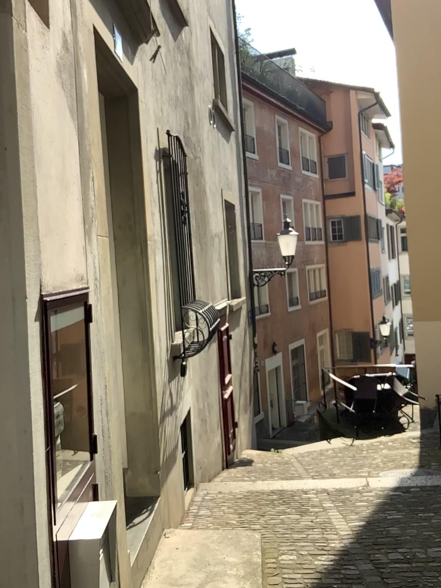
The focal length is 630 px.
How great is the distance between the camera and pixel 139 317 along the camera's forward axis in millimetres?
4318

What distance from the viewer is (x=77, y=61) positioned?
2.49m

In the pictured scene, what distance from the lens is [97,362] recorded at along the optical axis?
2753 millimetres

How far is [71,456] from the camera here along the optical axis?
258cm

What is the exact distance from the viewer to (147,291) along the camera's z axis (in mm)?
4344

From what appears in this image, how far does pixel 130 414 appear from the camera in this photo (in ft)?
13.8

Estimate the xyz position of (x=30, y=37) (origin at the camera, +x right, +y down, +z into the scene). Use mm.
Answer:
(-618, -830, 2007)

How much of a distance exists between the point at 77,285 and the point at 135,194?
7.05 ft

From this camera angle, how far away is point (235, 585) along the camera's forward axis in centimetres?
343

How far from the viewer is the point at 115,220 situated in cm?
431

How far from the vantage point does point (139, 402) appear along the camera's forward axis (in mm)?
4264

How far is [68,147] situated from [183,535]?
9.25 ft

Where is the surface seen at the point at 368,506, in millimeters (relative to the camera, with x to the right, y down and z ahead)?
(1129, 1616, 4905)

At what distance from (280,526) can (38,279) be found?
10.4 feet

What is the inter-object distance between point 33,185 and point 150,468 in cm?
287

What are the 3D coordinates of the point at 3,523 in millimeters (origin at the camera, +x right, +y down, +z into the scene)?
(-608, 643, 1801)
